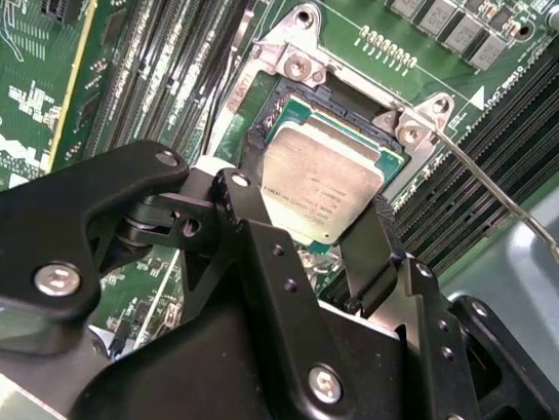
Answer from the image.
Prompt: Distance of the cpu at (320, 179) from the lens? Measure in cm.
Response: Close to 14.4 centimetres.

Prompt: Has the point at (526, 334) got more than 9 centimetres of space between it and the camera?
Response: Yes.

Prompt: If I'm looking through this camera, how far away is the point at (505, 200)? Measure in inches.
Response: Around 4.2 inches.

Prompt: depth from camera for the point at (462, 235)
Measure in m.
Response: About 0.172 metres.

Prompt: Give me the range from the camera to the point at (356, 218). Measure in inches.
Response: I'd say 6.0 inches.

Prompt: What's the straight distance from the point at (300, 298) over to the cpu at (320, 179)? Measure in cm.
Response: Close to 7.3 centimetres.

